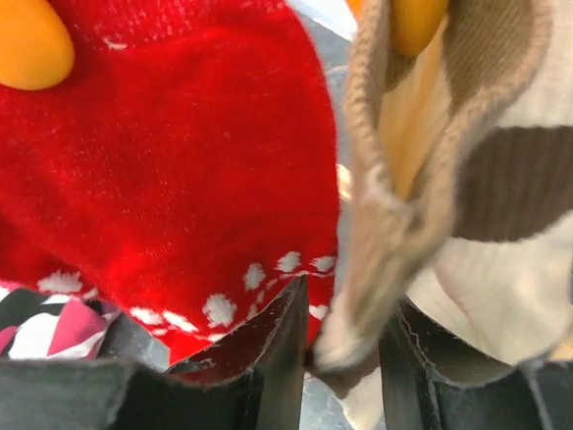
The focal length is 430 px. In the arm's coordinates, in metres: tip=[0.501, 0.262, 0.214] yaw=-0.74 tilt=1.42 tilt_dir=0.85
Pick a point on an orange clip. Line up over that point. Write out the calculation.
Orange clip: pixel (6, 34)
Spot straight below the gripper: (377, 392)
Error right in the image ≈ -0.066 m
Error up in the image ≈ 0.028 m
Image right, in the arm's axes = (cos(yaw), sin(yaw)) = (cos(-0.74), sin(-0.74)) = (0.738, -0.674)
Image up, in the arm's axes = (-sin(yaw), cos(yaw)) = (0.674, 0.738)
Move = error right × image right + error up × image up = -0.066 × (0.738, -0.674) + 0.028 × (0.674, 0.738) = (-0.030, 0.065) m
New position = tip + move = (0.501, 0.262) + (-0.030, 0.065) = (0.471, 0.327) m
Length of the move = √((-0.030)² + 0.065²) = 0.072 m
Already lined up (within 0.02 m)? 0.072 ≥ 0.02, so no
